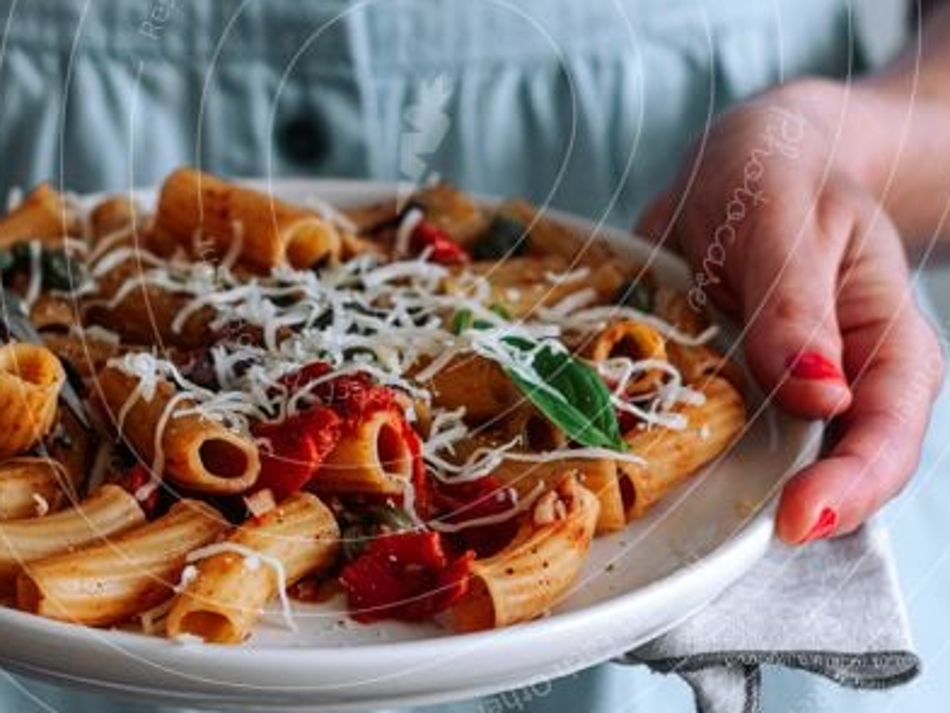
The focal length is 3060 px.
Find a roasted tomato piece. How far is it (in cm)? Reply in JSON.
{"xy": [404, 576], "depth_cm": 70.4}
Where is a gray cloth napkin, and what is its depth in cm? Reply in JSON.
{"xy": [791, 629], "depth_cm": 73.6}
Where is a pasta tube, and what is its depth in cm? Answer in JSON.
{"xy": [30, 535], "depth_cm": 71.6}
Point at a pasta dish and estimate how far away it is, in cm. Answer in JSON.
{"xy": [293, 409], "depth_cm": 75.2}
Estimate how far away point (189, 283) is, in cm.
81.4
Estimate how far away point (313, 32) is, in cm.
94.2
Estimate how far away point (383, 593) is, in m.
0.703
